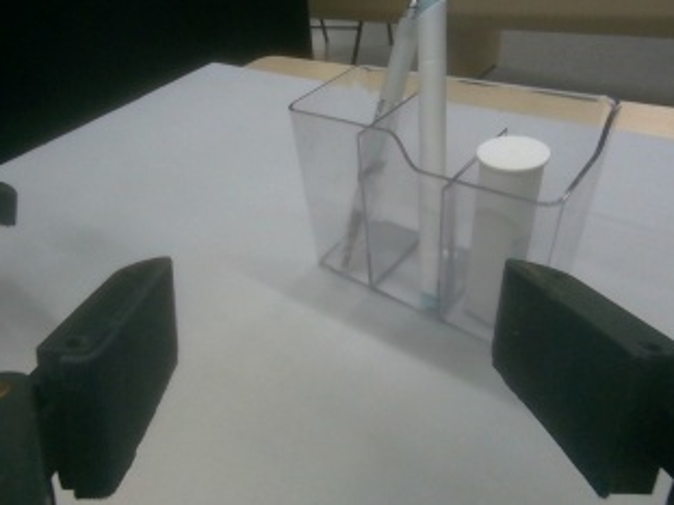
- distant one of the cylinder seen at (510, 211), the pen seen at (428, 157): the pen
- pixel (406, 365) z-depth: 23 centimeters
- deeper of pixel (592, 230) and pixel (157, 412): pixel (592, 230)
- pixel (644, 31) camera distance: 141 centimeters
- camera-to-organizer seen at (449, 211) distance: 20 centimeters
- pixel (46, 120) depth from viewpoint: 93 centimeters
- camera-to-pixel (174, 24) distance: 108 centimeters
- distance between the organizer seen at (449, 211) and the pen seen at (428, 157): 4 centimeters
